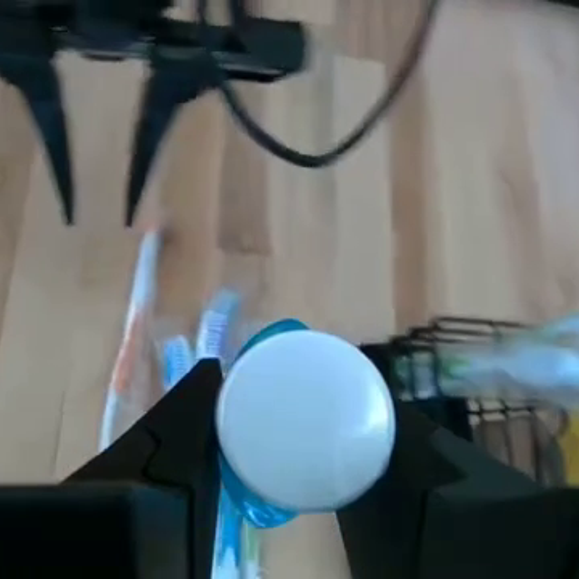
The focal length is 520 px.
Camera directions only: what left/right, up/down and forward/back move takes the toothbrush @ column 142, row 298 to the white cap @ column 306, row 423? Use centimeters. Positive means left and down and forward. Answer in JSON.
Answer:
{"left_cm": -6.3, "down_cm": 1.2, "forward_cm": -27.5}
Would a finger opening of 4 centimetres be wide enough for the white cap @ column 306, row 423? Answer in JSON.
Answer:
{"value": true}
